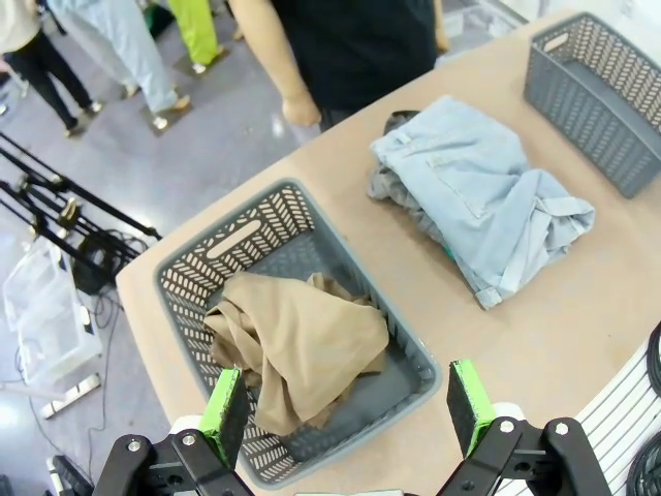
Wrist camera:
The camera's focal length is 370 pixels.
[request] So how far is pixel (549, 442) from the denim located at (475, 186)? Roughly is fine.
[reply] Measured in 3D, the distance from pixel (549, 442) to the denim located at (475, 186) is 40 cm.
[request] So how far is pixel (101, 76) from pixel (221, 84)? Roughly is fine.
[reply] Measured in 3D, the distance from pixel (101, 76) to pixel (221, 84) is 133 cm.
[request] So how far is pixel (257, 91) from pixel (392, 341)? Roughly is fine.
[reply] Measured in 3D, the distance from pixel (257, 91) to pixel (392, 341) is 180 cm.
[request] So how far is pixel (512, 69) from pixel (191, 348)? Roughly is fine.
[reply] Measured in 3D, the distance from pixel (512, 69) to pixel (191, 348) is 72 cm.
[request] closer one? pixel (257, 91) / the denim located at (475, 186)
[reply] From the camera's viewpoint, the closer of pixel (257, 91) and the denim located at (475, 186) is the denim located at (475, 186).
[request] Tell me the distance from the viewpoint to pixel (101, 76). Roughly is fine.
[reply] Relative to the camera, pixel (101, 76) sits at a depth of 239 cm.
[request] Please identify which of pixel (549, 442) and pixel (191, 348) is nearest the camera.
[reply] In the depth comparison of pixel (549, 442) and pixel (191, 348), the closer one is pixel (549, 442).
